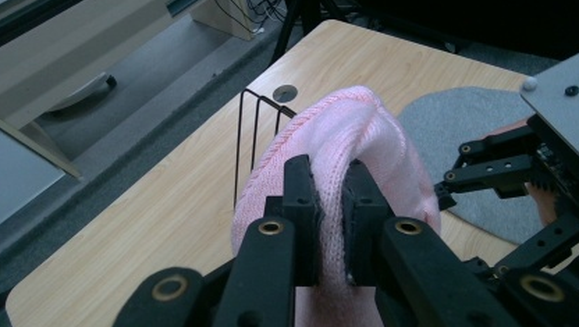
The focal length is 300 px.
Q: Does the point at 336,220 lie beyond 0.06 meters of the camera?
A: Yes.
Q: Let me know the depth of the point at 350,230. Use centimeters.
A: Around 8.3 centimeters.
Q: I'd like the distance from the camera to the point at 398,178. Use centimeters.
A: Approximately 15.9 centimeters.
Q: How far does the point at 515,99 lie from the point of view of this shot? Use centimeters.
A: 47.7 centimeters.
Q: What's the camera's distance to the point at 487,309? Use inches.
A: Around 1.9 inches.
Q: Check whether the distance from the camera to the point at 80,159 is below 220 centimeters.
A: Yes.
